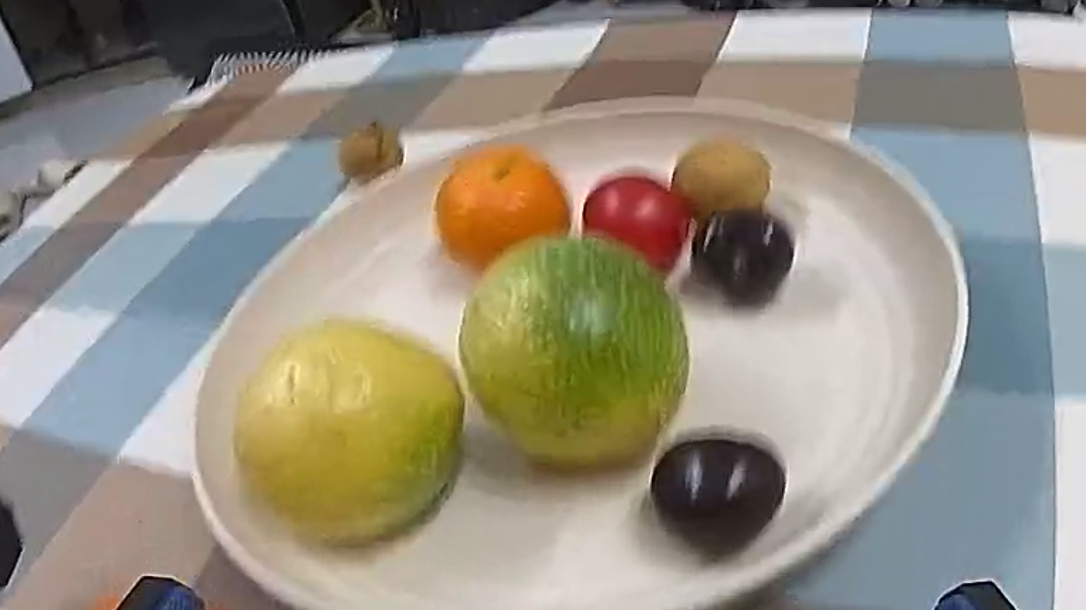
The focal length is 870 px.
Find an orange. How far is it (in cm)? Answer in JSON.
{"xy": [500, 195], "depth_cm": 24.5}
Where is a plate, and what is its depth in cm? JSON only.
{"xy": [531, 559], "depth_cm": 18.4}
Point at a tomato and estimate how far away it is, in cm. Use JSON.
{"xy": [635, 207], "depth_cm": 23.4}
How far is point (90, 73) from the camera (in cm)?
237.8
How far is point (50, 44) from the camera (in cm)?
232.6
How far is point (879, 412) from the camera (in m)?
0.187
